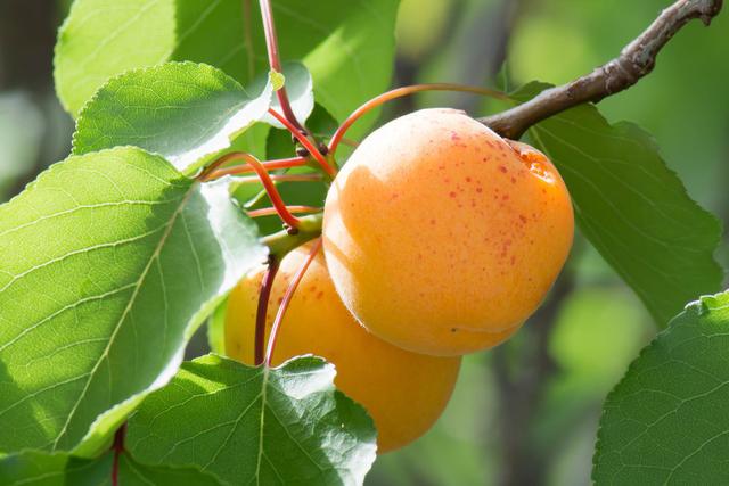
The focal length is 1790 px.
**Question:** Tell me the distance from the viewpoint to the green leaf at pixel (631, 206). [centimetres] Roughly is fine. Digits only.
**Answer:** 36

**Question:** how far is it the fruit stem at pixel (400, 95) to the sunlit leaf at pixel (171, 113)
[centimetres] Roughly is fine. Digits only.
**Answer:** 4

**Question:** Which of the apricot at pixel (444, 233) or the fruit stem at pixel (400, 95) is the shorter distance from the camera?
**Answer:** apricot

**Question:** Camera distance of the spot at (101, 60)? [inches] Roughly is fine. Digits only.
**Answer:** 16

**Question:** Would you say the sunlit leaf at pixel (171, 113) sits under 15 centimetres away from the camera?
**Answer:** No.

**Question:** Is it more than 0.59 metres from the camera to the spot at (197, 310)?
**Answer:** No.

